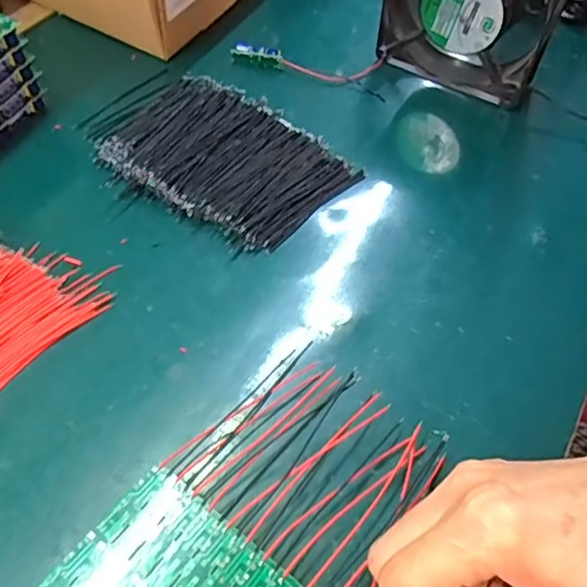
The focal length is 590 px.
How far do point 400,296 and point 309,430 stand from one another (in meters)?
0.10

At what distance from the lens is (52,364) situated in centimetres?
32.3

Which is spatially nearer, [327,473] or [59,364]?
[327,473]

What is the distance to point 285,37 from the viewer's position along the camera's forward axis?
1.639ft

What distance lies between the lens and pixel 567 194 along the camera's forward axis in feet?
1.33

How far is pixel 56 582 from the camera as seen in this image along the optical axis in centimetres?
24.9

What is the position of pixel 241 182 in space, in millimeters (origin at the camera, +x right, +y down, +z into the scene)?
(-34, -72, 386)

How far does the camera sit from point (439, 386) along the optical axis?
318 millimetres

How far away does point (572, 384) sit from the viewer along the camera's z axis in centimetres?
31.8

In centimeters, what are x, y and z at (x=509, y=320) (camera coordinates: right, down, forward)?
(12.5, 1.6, 34.2)

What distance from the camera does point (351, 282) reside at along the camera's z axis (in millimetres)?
356

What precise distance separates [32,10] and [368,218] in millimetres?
364

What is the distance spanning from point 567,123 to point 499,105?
5.1 cm

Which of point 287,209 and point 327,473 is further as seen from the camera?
point 287,209

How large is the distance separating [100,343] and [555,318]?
0.26 metres

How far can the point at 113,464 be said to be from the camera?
292mm

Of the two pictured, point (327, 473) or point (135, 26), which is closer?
point (327, 473)

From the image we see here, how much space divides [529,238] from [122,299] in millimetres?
256

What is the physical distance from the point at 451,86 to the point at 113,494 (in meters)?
0.38

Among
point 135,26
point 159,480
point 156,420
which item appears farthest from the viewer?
point 135,26

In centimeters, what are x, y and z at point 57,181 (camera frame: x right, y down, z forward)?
(-16.1, -7.7, 40.4)

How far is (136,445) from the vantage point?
0.976 feet

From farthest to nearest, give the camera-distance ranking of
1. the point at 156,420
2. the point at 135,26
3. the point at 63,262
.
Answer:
1. the point at 135,26
2. the point at 63,262
3. the point at 156,420
